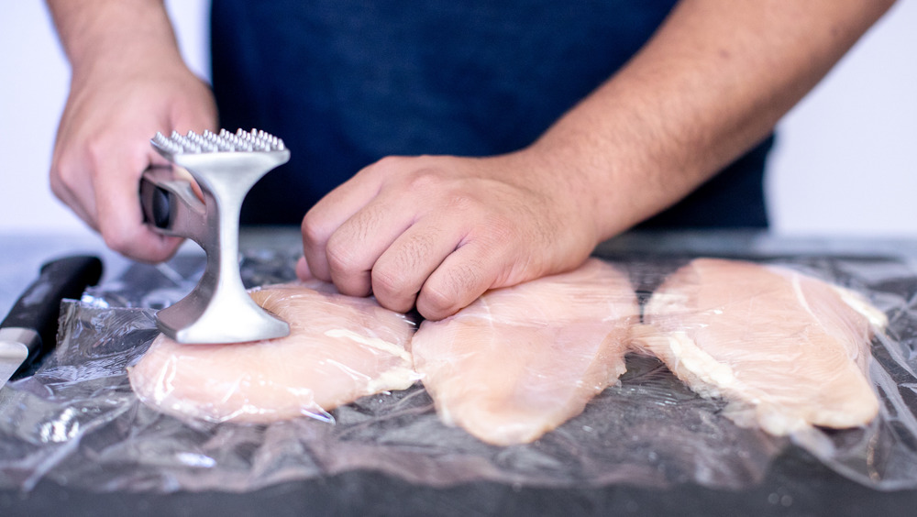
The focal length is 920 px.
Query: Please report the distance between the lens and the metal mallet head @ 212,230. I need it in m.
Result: 0.451m.
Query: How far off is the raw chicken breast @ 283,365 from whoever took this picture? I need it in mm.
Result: 449mm.
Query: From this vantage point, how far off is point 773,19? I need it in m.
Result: 0.639m.
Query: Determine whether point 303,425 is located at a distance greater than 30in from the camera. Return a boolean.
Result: False
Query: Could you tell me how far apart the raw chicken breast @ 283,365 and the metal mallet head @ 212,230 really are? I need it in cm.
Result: 7.5cm.
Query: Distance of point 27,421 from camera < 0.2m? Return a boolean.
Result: False
